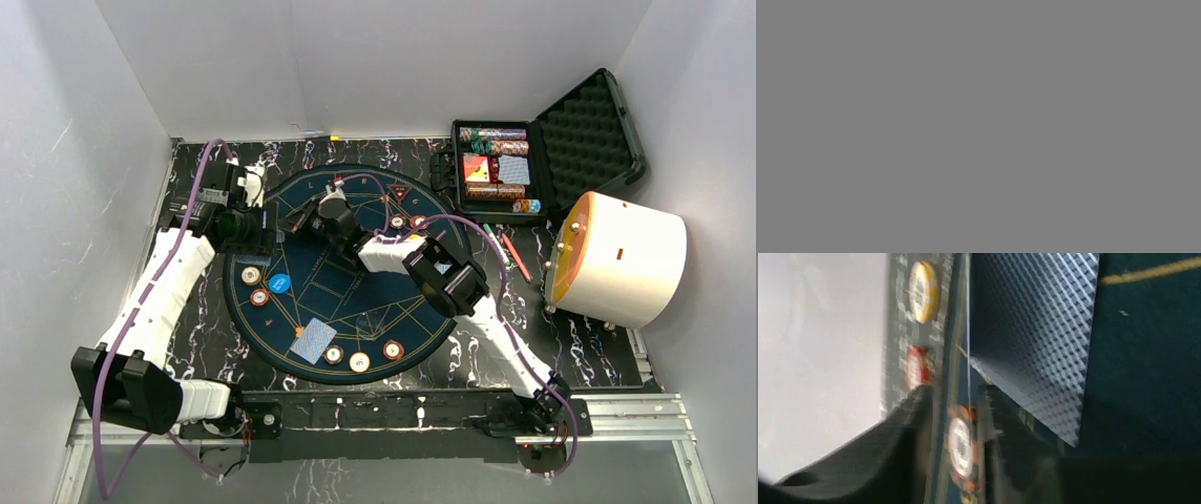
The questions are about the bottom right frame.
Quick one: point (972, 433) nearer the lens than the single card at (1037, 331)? no
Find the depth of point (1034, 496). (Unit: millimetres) Point (1034, 496) sits about 38 mm away.
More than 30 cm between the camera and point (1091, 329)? no
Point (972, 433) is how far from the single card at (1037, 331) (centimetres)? Somewhere around 6.1 cm.
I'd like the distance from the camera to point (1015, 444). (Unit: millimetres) Roughly 94 mm from the viewpoint.
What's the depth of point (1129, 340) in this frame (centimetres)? Point (1129, 340) sits about 12.1 cm away.
